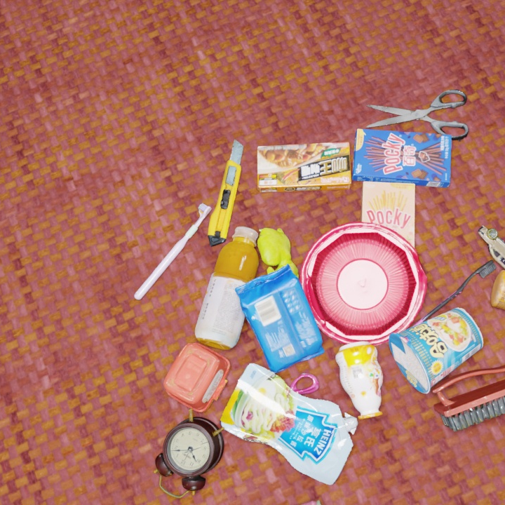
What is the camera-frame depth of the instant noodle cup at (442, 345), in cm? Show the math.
Opposite edges: (399, 369), (474, 320)
True size across the view: about 13.0 cm
Size in the image = sqrt((474 - 399)^2 + (369 - 320)^2) = 90 px
Focal length: about 640 px
Distance from the camera = focal length * true size / size in the image = 640 * 13.0 / 90 = 92.4 cm
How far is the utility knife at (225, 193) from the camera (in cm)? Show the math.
Opposite edges: (237, 140), (214, 246)
True size across the view: about 17.8 cm
Size in the image = sqrt((237 - 214)^2 + (246 - 140)^2) = 108 px
Distance from the camera = focal length * true size / size in the image = 640 * 17.8 / 108 = 105.5 cm
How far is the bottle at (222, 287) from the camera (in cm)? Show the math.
Opposite edges: (248, 227), (212, 347)
True size across the view: about 19.4 cm
Size in the image = sqrt((248 - 212)^2 + (347 - 227)^2) = 125 px
Distance from the camera = focal length * true size / size in the image = 640 * 19.4 / 125 = 99.3 cm
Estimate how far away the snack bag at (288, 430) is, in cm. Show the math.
Opposite edges: (231, 394), (349, 454)
True size across the view: about 19.3 cm
Size in the image = sqrt((349 - 231)^2 + (454 - 394)^2) = 132 px
Distance from the camera = focal length * true size / size in the image = 640 * 19.3 / 132 = 93.6 cm
